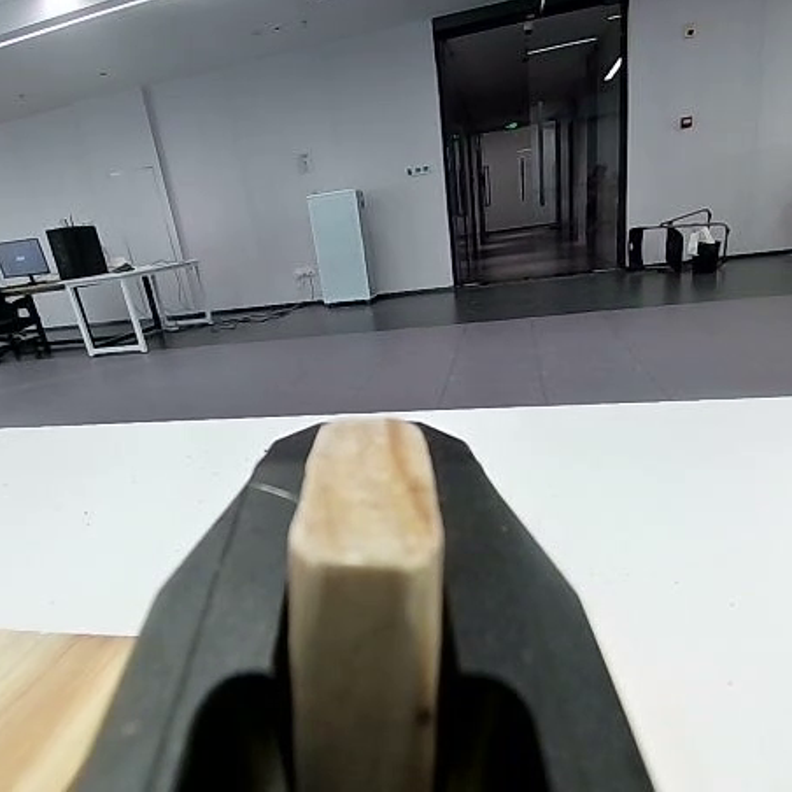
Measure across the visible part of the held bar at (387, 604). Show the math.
Real span ≈ 1.7 cm
Opposite edges: (288, 604), (442, 604)
Span in the image = 442 - 288 = 154 px
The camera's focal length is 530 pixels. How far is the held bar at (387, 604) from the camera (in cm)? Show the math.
Distance from the camera = focal length · real span / span in the image = 530 · 1.7 / 154 = 5.9 cm
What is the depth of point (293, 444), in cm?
8.5
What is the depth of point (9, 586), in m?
0.28
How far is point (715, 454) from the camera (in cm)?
32.0
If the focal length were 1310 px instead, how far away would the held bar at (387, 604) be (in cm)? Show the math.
Distance from the camera = focal length · real span / span in the image = 1310 · 1.7 / 154 = 14.5 cm
